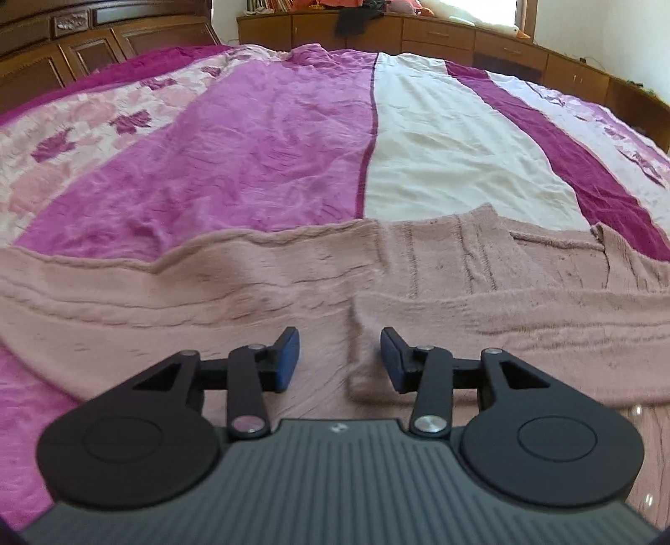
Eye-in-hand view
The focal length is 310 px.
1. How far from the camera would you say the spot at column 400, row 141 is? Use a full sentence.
The image puts the spot at column 400, row 141 at a depth of 391mm.
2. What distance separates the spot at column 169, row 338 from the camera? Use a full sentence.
The image puts the spot at column 169, row 338 at a depth of 171mm.
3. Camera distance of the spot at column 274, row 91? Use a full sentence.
The image puts the spot at column 274, row 91 at a depth of 603mm.
